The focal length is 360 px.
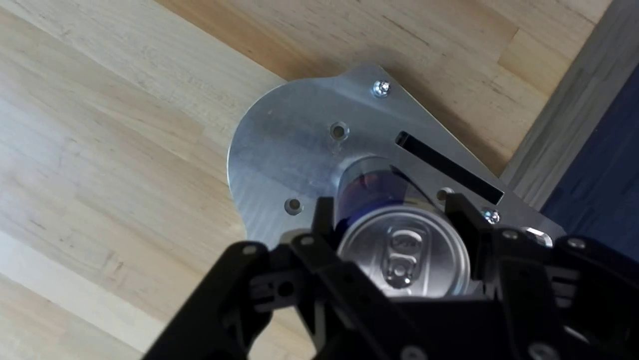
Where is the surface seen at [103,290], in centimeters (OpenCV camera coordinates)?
(-19.3, 10.0, 32.0)

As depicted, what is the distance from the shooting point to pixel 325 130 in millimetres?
288

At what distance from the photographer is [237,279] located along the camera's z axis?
102mm

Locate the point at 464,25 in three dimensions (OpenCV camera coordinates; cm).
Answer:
(11.6, -12.3, 29.9)

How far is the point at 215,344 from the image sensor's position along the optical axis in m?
0.080

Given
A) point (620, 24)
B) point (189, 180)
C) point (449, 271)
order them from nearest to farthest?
point (449, 271) < point (189, 180) < point (620, 24)

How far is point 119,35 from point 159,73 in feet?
0.146

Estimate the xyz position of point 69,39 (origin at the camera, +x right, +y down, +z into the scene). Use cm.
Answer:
(-21.0, -11.3, 30.1)

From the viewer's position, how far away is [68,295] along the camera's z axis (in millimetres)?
320

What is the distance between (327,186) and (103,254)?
0.205 metres

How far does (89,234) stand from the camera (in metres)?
0.315

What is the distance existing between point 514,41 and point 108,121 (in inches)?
13.57

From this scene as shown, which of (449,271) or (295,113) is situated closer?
(449,271)

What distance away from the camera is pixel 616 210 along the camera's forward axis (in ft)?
3.395

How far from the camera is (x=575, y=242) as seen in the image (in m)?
0.118

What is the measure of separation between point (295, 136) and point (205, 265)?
138 mm

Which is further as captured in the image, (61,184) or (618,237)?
(618,237)

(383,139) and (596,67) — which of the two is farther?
(596,67)

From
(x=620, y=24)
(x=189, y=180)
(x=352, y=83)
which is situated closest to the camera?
(x=352, y=83)

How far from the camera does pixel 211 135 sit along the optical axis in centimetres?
30.8

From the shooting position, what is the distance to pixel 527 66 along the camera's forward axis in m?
0.302

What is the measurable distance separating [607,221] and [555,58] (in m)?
0.988

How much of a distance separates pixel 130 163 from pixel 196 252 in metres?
0.095
